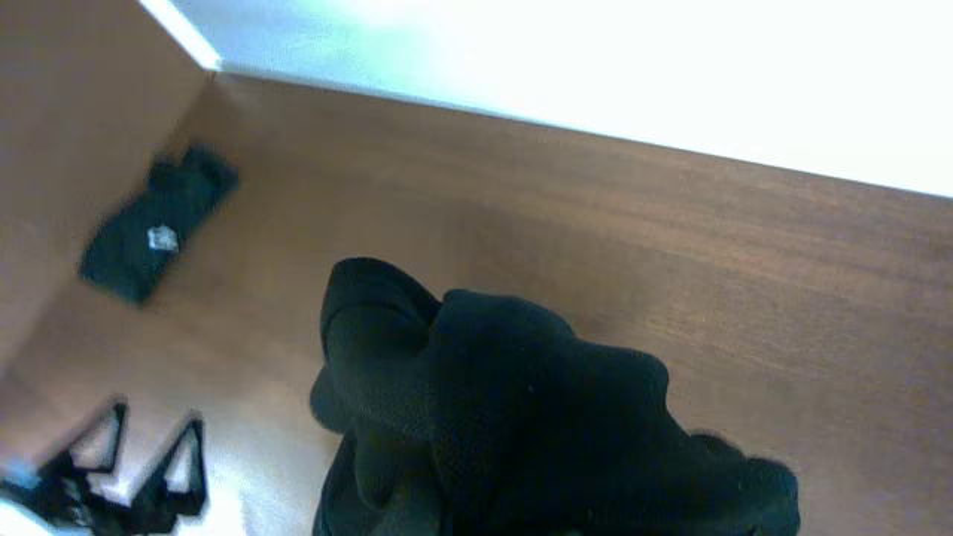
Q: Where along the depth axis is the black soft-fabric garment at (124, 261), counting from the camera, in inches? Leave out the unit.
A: 29.5
